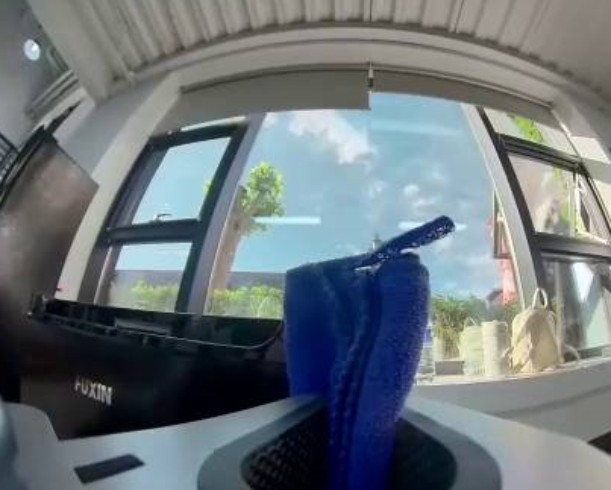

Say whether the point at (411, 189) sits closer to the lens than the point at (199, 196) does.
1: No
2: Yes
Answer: 2
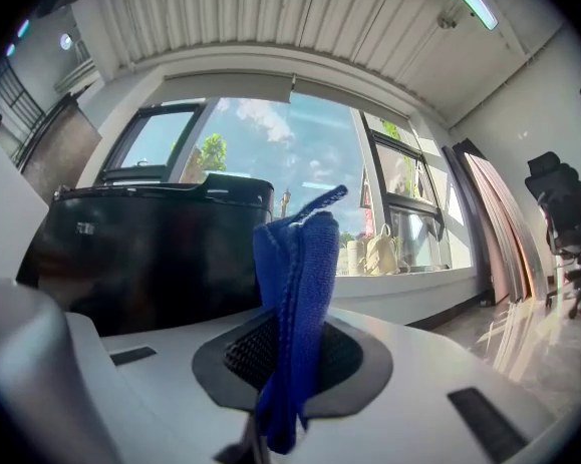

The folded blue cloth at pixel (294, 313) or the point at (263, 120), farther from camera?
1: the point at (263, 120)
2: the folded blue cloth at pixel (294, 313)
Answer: 1
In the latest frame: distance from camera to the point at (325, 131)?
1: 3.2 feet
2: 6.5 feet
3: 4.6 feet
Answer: 3
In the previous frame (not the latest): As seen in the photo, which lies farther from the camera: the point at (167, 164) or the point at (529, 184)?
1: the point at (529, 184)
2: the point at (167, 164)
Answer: 2
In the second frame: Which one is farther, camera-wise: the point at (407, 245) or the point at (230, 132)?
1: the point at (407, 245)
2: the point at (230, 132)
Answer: 1
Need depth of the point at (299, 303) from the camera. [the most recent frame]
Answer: 0.3 feet
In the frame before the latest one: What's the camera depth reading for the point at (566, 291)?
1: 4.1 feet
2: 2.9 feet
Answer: 2
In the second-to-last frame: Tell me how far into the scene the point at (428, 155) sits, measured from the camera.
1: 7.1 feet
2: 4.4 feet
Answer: 2
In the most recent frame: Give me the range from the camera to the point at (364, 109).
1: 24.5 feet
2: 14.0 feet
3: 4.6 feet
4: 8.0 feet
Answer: 3
